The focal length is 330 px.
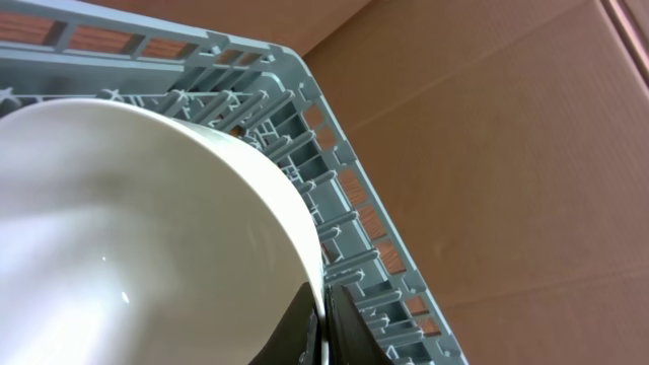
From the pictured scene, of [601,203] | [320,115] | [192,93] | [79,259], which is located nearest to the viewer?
[79,259]

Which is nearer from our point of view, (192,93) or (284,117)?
(192,93)

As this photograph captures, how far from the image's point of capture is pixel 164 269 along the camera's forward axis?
0.14 meters

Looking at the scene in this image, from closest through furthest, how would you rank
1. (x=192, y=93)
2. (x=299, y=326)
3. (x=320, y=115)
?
(x=299, y=326) < (x=192, y=93) < (x=320, y=115)

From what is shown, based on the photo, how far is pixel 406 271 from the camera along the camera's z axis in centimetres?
42.3

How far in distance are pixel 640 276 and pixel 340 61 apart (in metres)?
0.57

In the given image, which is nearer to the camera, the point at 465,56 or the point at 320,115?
the point at 320,115

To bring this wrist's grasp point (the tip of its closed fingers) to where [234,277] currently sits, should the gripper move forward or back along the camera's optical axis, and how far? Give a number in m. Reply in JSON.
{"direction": "forward", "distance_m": 0.038}

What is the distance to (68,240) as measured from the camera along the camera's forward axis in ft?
0.40

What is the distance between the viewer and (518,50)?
0.48 m

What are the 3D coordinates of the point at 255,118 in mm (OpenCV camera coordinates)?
(-82, -78, 408)

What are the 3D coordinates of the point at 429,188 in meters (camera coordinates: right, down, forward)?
(0.190, 0.013, 0.578)

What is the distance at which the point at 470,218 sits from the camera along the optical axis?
21.70 inches

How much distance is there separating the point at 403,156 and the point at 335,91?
185 mm

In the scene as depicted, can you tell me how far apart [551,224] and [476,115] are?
20.1 cm

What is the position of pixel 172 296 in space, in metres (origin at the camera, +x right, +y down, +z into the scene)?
(-0.062, 0.048, 0.137)

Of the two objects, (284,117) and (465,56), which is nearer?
(284,117)

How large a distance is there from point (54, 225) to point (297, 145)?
28.2cm

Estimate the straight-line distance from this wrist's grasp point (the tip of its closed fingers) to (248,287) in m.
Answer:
0.05

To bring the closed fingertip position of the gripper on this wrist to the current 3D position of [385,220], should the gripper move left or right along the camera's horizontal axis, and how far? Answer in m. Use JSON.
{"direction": "right", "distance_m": 0.081}

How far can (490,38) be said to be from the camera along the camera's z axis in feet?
1.63

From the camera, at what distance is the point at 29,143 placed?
0.10 m

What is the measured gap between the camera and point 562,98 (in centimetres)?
46.4

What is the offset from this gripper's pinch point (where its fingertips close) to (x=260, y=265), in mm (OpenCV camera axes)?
(-24, -2, 33)

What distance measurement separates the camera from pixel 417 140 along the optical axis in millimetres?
577

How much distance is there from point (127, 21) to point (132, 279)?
0.18 m

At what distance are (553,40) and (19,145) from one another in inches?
22.87
